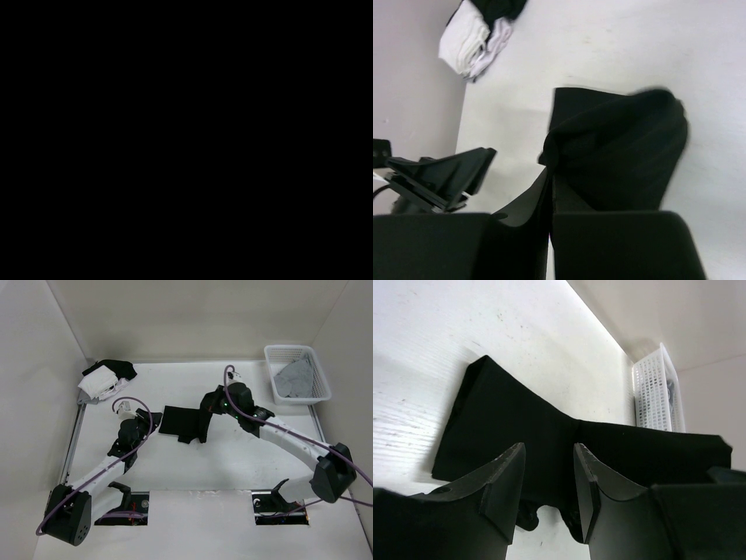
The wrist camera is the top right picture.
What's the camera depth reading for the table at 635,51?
13.4 inches
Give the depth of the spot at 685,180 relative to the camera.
11.1 inches
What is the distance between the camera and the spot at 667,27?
12.4 inches
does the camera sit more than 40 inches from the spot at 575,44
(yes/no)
no
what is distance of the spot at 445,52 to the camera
23.7 inches
